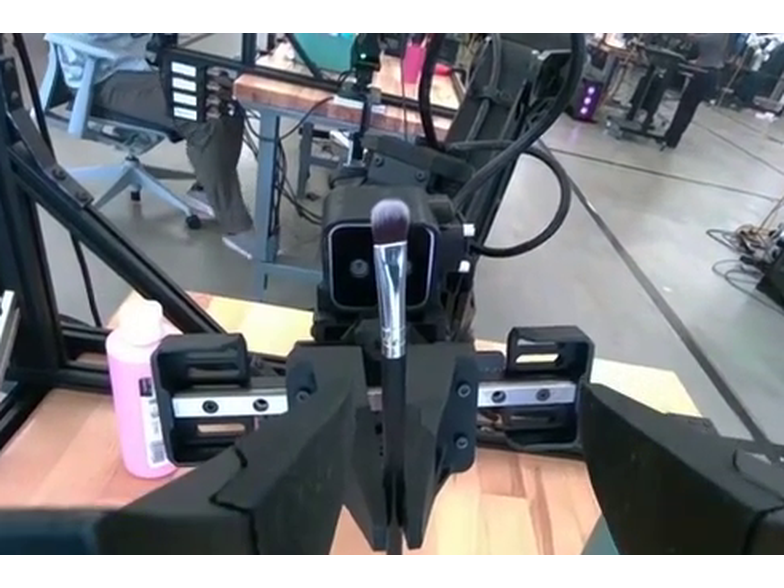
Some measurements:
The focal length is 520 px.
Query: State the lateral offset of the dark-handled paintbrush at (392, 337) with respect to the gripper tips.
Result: 0.7 inches to the left
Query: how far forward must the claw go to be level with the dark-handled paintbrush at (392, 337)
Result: about 1.0 inches
